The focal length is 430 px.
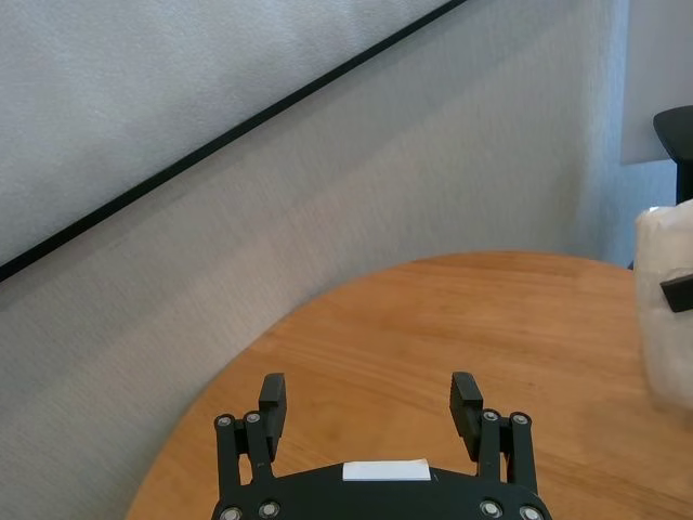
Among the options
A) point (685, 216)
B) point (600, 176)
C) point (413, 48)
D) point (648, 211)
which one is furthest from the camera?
point (600, 176)

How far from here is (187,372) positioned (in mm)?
522

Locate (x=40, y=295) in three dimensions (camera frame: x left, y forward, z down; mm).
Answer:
(291, 407, 30)

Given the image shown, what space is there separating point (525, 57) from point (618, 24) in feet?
1.196

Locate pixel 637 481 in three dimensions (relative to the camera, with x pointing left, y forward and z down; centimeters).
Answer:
(-20.0, 28.5, 14.7)

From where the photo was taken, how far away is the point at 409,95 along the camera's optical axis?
2.048 ft

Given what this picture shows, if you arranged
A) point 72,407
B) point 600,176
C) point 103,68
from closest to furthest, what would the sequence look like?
1. point 103,68
2. point 72,407
3. point 600,176

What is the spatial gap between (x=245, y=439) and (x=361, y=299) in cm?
41.8

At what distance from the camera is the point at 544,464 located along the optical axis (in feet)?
1.034

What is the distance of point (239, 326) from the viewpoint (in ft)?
1.807

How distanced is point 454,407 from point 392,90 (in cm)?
53.4

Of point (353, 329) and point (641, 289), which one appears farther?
point (353, 329)

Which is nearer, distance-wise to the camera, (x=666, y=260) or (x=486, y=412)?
(x=486, y=412)

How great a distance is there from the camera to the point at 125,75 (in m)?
0.387

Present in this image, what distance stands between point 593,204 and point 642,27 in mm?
400

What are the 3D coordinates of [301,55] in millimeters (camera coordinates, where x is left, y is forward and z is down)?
(46, 485, -239)

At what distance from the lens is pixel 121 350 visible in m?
0.467

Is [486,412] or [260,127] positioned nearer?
[486,412]

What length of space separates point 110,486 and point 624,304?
0.593 meters

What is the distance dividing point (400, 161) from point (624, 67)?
2.461 feet

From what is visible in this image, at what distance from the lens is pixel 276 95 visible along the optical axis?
479 mm

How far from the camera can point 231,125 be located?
1.499ft

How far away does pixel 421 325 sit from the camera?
475 millimetres
